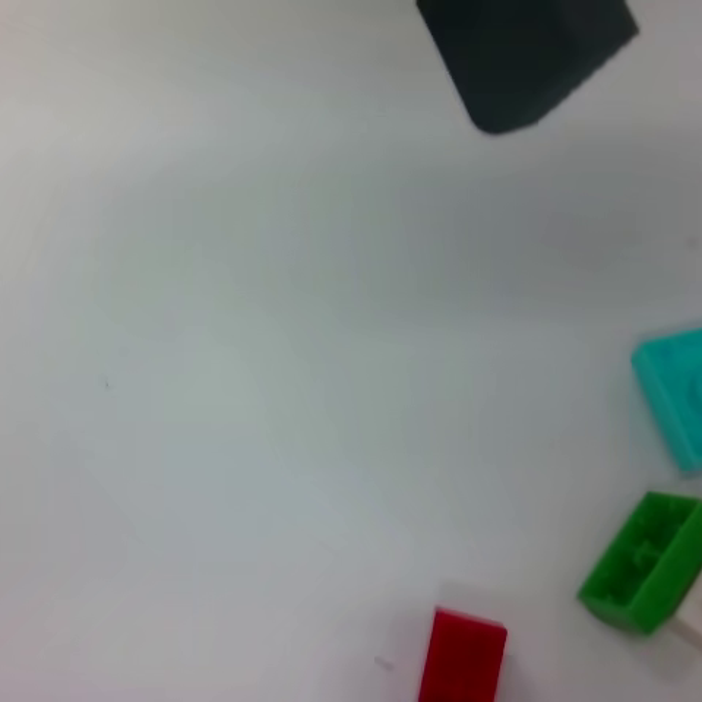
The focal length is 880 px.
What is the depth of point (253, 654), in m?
0.20
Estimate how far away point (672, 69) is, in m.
0.27
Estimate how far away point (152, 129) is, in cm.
26.8
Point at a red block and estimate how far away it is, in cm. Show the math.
Location: (462, 655)
Endpoints: (426, 654), (500, 668)
Span in pixels = sqrt((500 - 426)**2 + (668 - 654)**2) = 75 px
Real span ~ 1.6 cm
Depth = focal length * real span / span in pixels = 880 * 1.6 / 75 = 18.8 cm
